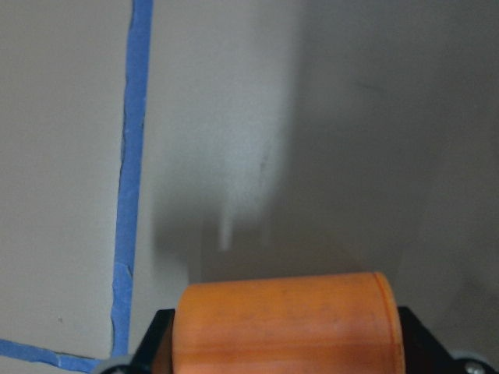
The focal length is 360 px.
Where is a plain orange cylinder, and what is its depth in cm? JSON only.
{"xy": [284, 322], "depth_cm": 12.5}
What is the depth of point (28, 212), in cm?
17.4
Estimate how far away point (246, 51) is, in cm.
14.9
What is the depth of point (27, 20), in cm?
15.7
